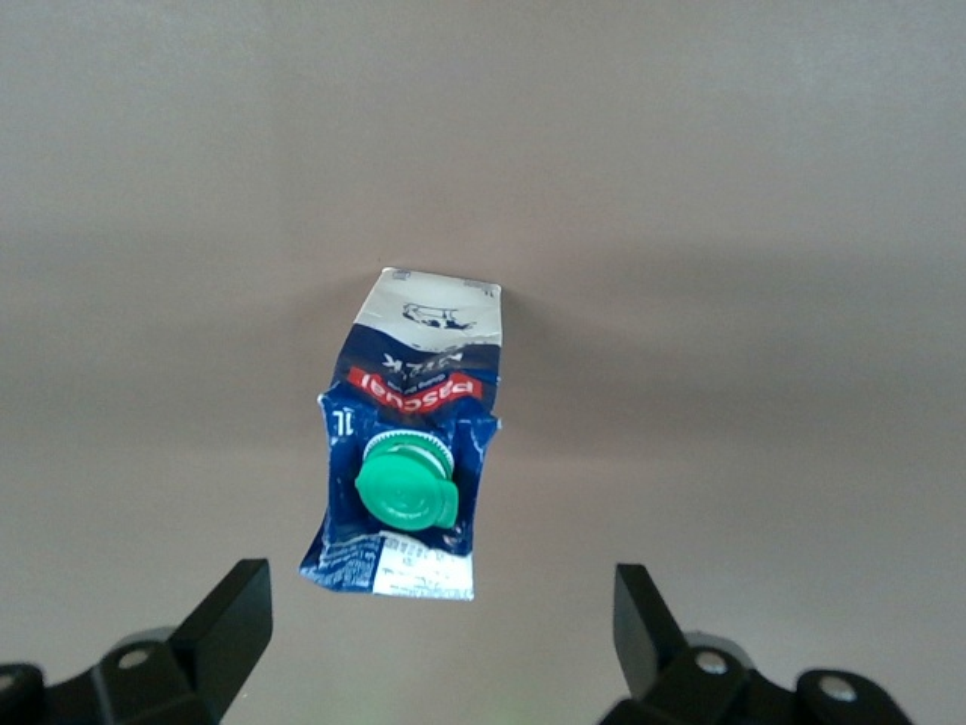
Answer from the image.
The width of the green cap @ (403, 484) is 3cm.
